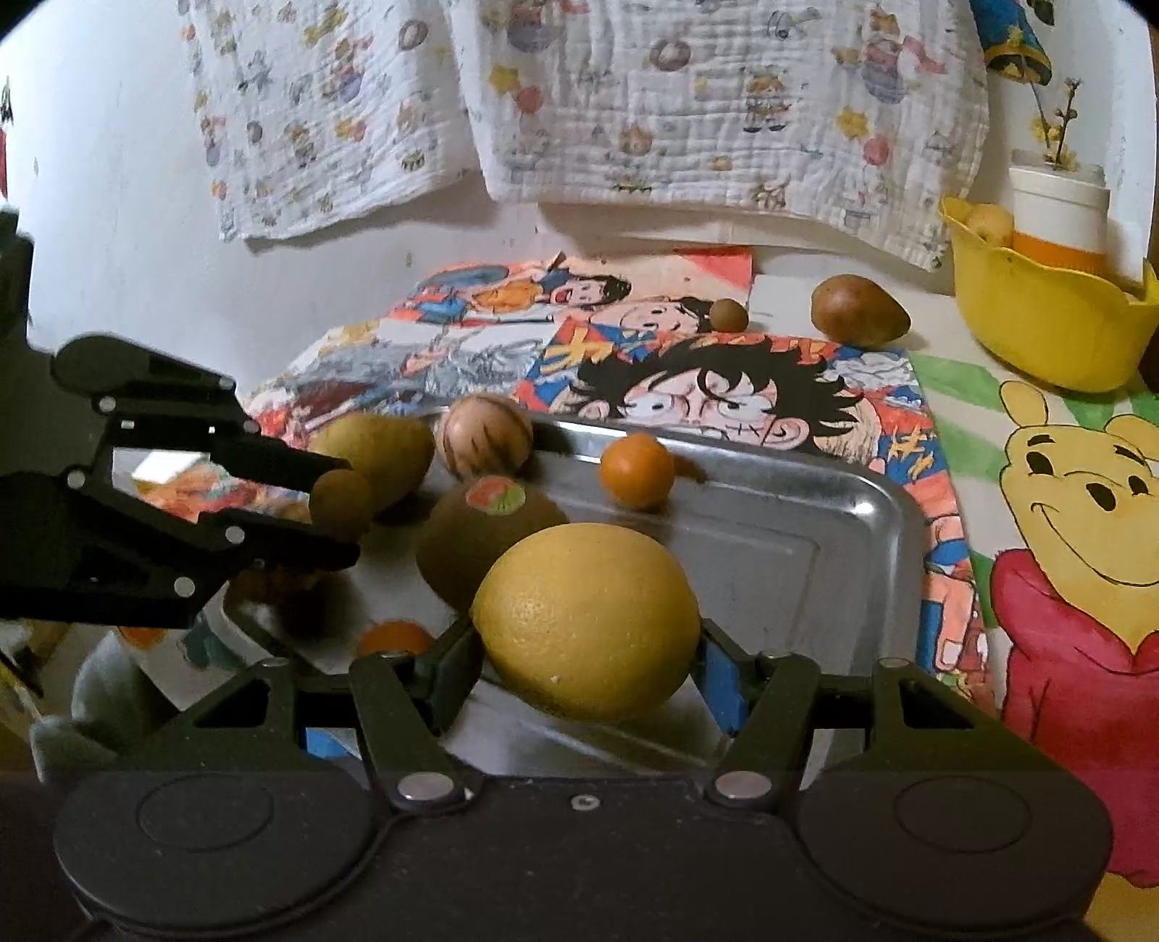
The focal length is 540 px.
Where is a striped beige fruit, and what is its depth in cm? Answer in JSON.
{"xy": [483, 435], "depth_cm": 26.0}
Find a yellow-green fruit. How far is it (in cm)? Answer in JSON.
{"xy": [376, 464], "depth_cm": 25.3}
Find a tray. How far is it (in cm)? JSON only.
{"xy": [833, 508], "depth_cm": 22.9}
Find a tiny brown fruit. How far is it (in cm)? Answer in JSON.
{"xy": [728, 316], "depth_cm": 37.5}
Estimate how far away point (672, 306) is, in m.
0.437
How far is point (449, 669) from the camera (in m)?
0.109
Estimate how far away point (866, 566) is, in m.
0.200
